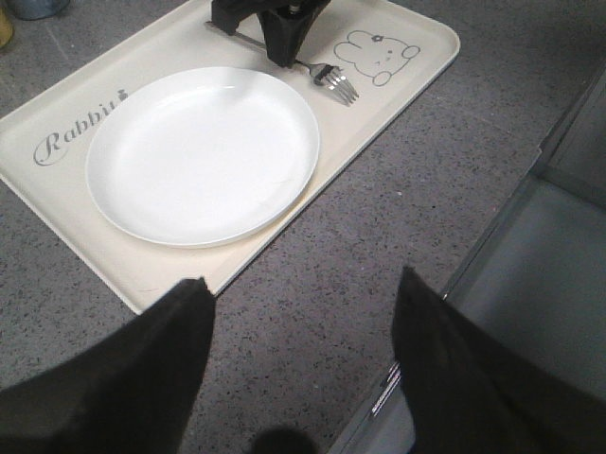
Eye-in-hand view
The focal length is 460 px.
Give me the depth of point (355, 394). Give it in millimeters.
Roughly 279 mm
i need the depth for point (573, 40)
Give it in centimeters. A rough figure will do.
Roughly 44 cm
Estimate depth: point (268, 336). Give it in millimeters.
Roughly 301 mm
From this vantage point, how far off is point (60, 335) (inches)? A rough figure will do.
Roughly 12 in
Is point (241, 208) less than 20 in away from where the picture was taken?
Yes
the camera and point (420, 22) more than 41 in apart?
No
